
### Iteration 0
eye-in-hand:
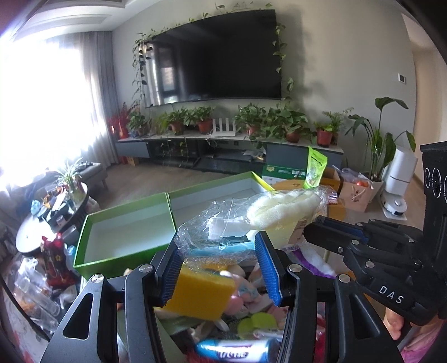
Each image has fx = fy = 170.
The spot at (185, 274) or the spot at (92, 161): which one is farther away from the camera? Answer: The spot at (92, 161).
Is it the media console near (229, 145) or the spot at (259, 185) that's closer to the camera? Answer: The spot at (259, 185).
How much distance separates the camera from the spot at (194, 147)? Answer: 1.74 m.

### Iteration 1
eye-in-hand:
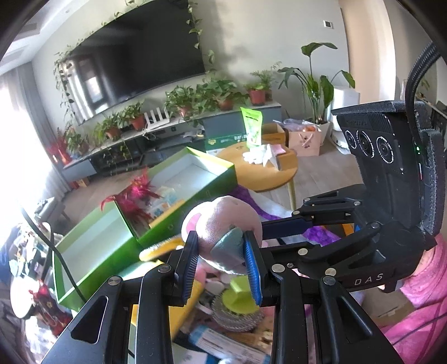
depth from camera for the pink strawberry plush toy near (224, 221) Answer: 0.12 m.
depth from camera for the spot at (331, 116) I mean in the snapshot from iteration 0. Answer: 1.18 m.
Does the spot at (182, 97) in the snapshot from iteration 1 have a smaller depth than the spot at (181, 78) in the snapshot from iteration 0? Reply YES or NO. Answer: YES.
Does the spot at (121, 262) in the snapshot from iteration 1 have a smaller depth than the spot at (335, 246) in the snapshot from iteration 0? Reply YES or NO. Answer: NO.
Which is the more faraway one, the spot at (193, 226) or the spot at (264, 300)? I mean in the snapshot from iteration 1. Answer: The spot at (193, 226).
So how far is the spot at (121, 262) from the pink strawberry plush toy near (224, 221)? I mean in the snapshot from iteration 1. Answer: 0.30 m.
